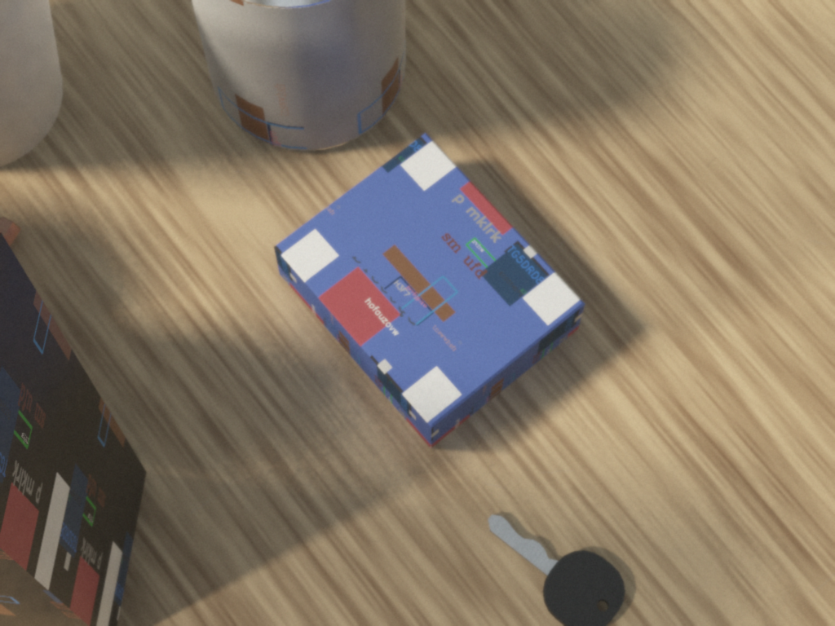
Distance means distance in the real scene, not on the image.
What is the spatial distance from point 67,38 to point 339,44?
14.1 centimetres

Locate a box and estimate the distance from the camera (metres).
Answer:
(429, 288), 0.556 metres

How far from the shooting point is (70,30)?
0.622 m

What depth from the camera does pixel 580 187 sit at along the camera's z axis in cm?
60.0

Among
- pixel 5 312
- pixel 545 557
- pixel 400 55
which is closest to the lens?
pixel 5 312

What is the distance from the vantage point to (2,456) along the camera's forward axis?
0.385 metres

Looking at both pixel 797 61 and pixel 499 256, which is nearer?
pixel 499 256

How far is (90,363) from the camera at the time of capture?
0.575m

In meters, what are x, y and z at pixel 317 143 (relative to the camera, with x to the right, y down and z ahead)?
(-0.037, -0.062, 0.595)

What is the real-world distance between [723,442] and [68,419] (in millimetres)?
237

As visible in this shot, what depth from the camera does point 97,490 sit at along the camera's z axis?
1.604 ft

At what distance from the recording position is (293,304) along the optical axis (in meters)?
0.583

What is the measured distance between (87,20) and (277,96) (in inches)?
4.22

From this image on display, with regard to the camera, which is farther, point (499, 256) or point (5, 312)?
point (499, 256)

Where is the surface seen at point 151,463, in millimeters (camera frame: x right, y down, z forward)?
(-93, 52, 563)

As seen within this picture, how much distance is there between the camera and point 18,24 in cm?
52.4

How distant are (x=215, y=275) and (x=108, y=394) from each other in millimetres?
58

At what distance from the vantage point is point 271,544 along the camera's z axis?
0.553m
